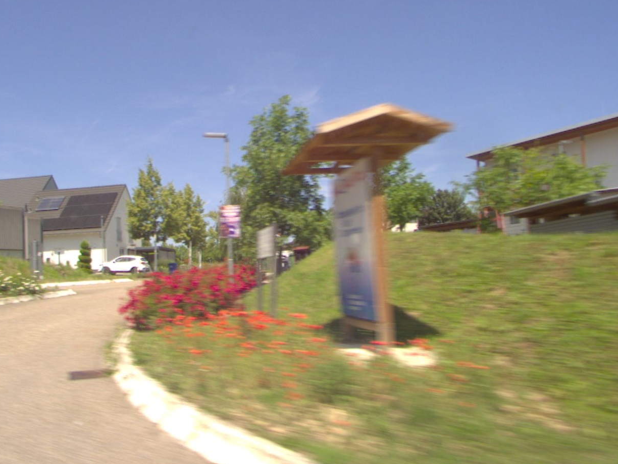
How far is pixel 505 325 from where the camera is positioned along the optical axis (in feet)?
19.5

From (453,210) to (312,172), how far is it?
258 feet

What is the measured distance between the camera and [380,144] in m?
5.52

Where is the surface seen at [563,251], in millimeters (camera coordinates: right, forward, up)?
(3187, 6883, -250)

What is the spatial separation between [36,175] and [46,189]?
17.3ft

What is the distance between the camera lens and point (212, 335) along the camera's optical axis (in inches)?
237

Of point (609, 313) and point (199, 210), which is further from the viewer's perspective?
point (199, 210)

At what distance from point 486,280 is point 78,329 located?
23.9 feet

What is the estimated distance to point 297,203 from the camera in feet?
66.2

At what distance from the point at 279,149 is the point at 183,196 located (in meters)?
25.2

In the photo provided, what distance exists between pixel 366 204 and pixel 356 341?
2.20 m

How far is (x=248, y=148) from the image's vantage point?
1877 centimetres

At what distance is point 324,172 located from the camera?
22.5ft

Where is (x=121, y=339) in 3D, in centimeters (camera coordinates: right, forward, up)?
(-288, 732, -158)

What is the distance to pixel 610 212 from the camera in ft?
38.7

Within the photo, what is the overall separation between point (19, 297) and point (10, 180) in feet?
150

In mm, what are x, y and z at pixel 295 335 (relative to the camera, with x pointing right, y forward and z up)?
(-153, 5424, -1076)

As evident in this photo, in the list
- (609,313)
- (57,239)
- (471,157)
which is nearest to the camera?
(609,313)

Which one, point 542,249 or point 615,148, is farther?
point 615,148

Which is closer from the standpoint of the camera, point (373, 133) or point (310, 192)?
point (373, 133)

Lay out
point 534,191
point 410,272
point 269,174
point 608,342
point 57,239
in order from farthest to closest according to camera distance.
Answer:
point 57,239 → point 269,174 → point 534,191 → point 410,272 → point 608,342

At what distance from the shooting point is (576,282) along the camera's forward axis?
20.2 feet

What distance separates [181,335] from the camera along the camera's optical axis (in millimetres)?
6569
